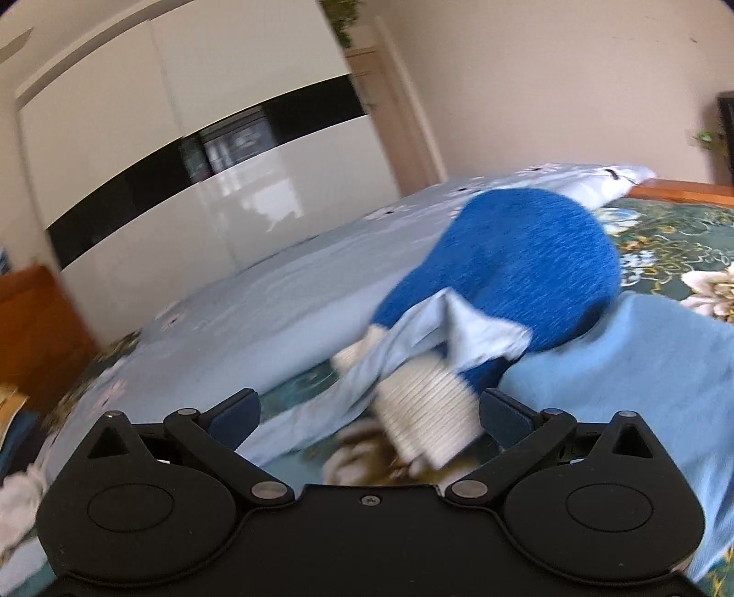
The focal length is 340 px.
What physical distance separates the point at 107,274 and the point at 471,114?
9.650 feet

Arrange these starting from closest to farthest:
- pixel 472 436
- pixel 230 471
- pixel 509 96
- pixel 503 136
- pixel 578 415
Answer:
pixel 230 471
pixel 578 415
pixel 472 436
pixel 509 96
pixel 503 136

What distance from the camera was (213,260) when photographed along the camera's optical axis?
1.755 metres

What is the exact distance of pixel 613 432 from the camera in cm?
6.8

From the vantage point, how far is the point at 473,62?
2076 mm

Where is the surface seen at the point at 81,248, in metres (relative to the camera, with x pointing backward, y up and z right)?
(-1.458, 0.347, -1.731)

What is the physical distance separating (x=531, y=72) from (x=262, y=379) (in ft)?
7.729

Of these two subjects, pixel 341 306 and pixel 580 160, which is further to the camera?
pixel 580 160

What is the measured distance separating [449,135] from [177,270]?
2.663 metres

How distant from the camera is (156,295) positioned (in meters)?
1.674

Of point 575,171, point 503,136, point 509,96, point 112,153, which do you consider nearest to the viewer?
point 575,171

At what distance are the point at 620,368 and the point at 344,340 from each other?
37.8cm

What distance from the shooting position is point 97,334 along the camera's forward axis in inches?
61.62

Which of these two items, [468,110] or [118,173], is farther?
[468,110]

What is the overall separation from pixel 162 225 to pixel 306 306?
61.09 inches

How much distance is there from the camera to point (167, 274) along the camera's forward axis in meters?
1.677

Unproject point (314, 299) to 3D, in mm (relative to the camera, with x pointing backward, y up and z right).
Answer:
(-595, 13, -103)

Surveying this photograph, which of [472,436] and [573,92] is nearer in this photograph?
[472,436]

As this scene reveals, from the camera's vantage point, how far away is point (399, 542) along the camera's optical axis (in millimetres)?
45

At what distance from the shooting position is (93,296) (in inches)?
60.19

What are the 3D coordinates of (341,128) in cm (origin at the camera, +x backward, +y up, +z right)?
(-179.4, 103.7, -18.3)

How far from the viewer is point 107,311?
1576 millimetres

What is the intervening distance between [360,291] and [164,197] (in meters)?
1.664
